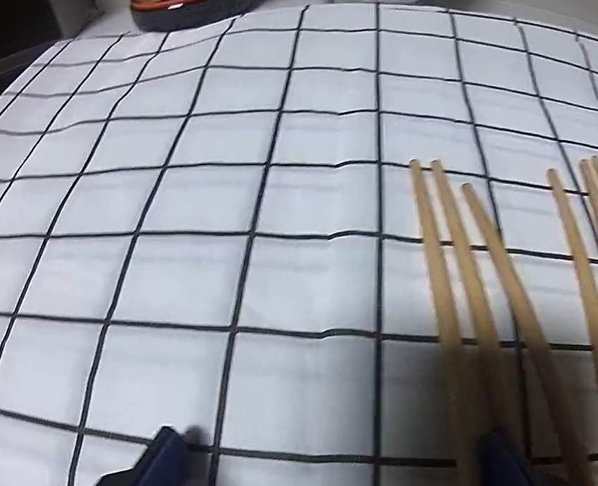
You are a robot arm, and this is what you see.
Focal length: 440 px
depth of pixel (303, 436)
~0.113 metres
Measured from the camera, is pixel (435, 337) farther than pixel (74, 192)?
no
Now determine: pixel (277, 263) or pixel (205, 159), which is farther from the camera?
pixel (205, 159)
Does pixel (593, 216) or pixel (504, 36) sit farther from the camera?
pixel (504, 36)
